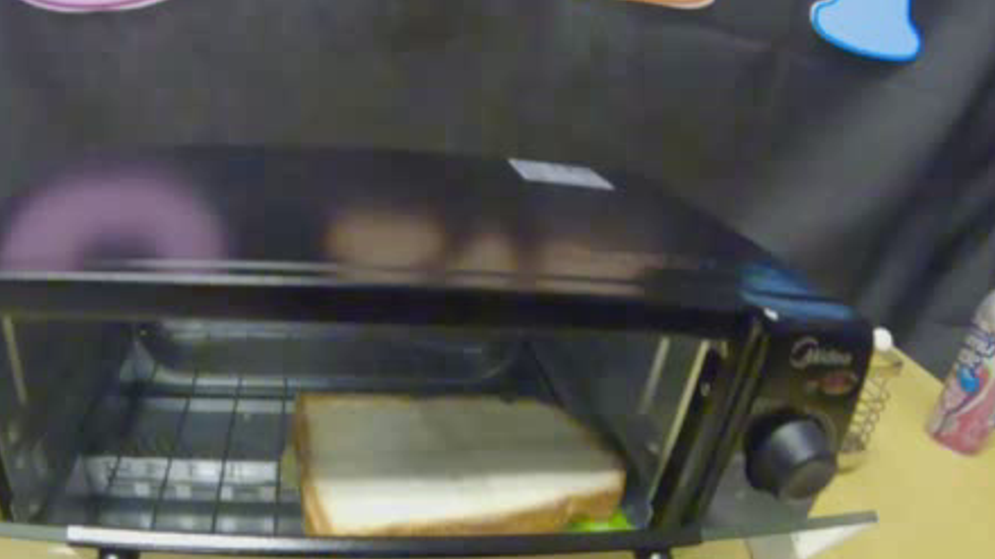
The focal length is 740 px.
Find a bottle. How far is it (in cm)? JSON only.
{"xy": [987, 360], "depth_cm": 45.8}
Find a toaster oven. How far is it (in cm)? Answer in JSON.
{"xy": [351, 234], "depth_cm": 22.3}
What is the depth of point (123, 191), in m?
0.257
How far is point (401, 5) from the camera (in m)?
0.546
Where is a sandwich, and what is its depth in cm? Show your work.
Pixel: (453, 462)
Endpoints: (299, 466), (623, 466)
Span in the image = 623 - 299 = 324 px
Physical span ≈ 11.1 cm
Distance = focal length * physical span / span in the image = 740 * 11.1 / 324 = 25.4 cm
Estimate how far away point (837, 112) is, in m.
0.645
